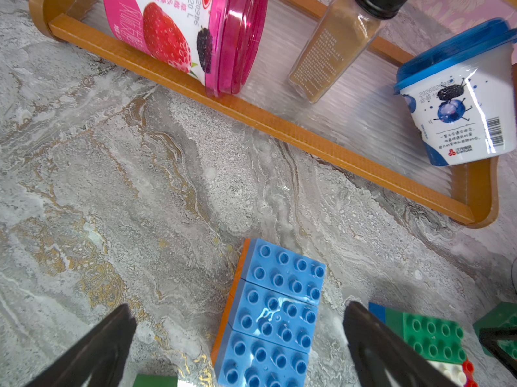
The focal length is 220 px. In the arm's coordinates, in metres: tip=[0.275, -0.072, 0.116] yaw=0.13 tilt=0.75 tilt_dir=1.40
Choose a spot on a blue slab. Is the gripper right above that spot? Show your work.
Blue slab: pixel (278, 307)
Where the gripper would land: (208, 279)
Offset right in the image: about 0.046 m
Offset up in the image: about -0.015 m
Image right, in the arm's axes = (cos(yaw), sin(yaw)) = (cos(0.13), sin(0.13)) = (0.992, 0.130)
Image up, in the arm's axes = (-sin(yaw), cos(yaw)) = (-0.130, 0.992)
Move = offset right * image right + offset up * image up = 0.046 * (0.992, 0.130) + (-0.015) * (-0.130, 0.992) = (0.048, -0.009) m
Goal = tip + move = (0.275, -0.072) + (0.048, -0.009) = (0.323, -0.081) m
Length of the move = sqrt(0.048^2 + (-0.009)^2) = 0.049 m
Lined up (within 0.02 m)? 0.049 >= 0.02, so no
